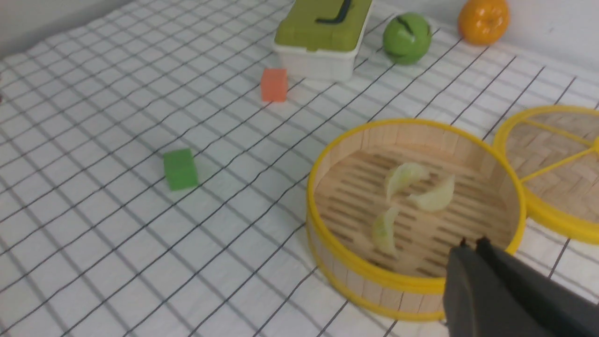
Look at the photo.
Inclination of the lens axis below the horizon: 46°
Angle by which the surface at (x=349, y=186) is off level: 1°
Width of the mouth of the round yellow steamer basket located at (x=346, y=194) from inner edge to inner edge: 214 mm
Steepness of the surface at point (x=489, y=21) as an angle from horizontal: 71°
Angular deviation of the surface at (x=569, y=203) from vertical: 75°
